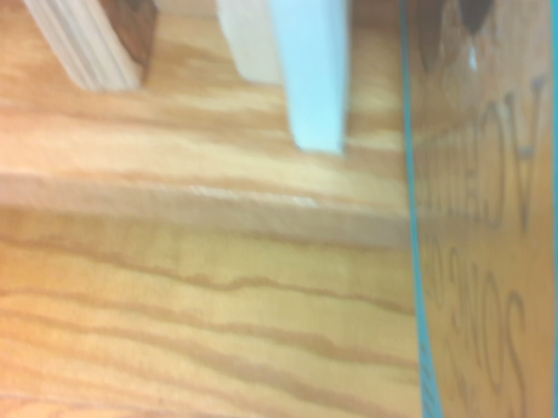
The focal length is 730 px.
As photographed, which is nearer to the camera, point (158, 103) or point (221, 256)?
point (158, 103)

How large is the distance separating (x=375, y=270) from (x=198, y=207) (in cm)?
32.9

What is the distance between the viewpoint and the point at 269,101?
0.188 metres

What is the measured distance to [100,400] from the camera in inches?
17.89

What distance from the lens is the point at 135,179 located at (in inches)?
6.98

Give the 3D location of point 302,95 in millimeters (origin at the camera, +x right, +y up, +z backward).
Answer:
(5, 25, -161)

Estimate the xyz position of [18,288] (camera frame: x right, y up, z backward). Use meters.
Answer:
(-0.166, -0.051, -0.485)

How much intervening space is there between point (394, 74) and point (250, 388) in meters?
0.308

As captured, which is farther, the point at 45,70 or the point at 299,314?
the point at 299,314

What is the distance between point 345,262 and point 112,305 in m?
0.155

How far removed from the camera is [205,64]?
0.631ft

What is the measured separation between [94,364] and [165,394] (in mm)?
49

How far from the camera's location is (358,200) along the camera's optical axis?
6.93 inches

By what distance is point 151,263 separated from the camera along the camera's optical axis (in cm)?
49.5

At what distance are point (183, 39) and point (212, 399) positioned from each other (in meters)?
0.307

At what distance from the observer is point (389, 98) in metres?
0.190

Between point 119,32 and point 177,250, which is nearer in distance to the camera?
point 119,32

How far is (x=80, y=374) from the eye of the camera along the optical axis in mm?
461

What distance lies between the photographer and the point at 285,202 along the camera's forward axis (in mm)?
178

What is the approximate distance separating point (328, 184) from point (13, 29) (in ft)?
0.300

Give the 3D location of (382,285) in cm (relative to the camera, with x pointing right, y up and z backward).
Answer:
(7.0, -5.1, -49.2)
